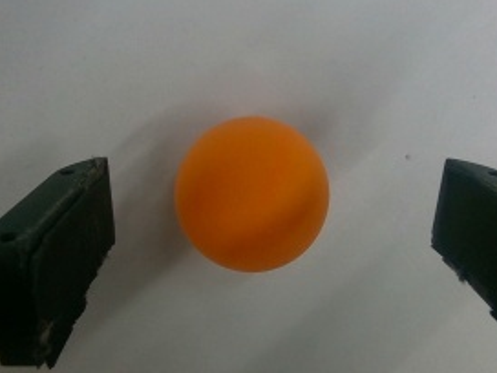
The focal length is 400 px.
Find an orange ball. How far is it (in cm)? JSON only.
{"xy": [251, 194], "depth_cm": 9.7}
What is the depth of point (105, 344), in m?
0.136
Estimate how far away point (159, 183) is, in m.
0.131
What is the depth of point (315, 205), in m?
0.100
